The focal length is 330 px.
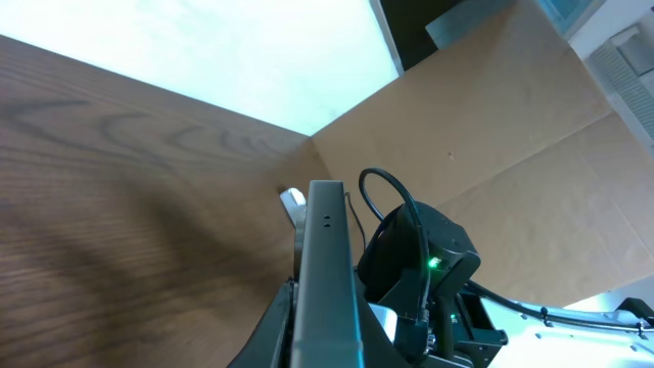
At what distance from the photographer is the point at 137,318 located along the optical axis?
1.025ft

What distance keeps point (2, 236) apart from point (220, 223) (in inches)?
10.14

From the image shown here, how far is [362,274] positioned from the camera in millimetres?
267

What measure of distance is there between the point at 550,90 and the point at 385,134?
1.550 feet

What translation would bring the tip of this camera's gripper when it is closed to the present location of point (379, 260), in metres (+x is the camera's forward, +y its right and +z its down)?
(0.156, 0.039, 0.023)

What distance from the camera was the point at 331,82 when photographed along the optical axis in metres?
0.880

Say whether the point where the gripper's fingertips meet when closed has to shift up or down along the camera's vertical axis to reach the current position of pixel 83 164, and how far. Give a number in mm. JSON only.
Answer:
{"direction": "up", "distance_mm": 56}

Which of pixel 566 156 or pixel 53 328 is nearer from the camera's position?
pixel 53 328

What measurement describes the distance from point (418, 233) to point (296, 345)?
7.46 inches

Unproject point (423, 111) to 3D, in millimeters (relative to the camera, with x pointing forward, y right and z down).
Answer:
(1039, 294, -229)

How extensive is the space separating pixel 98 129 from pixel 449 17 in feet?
3.317

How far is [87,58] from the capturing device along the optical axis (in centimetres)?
41.9

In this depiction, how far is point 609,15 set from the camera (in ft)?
7.202

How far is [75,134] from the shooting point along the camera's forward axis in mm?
355

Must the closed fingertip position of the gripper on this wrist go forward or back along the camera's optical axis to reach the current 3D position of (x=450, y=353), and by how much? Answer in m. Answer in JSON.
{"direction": "forward", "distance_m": 0.156}

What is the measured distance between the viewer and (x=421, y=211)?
26.7 centimetres

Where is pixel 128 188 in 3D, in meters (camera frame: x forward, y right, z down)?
(0.379, -0.232, 0.004)

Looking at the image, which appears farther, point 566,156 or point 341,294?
point 566,156

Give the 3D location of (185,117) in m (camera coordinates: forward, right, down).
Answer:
(0.559, -0.244, -0.115)

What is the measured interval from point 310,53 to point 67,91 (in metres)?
0.448

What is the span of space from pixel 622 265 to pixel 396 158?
0.650 m

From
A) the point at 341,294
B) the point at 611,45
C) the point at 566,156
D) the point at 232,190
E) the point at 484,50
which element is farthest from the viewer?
the point at 611,45

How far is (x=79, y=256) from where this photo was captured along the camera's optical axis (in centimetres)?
29.5

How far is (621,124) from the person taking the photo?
2.804 ft

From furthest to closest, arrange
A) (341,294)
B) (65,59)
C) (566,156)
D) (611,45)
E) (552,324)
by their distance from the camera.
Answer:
1. (611,45)
2. (566,156)
3. (65,59)
4. (552,324)
5. (341,294)

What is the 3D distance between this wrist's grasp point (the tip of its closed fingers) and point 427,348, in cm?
19.6

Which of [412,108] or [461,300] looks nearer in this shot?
[461,300]
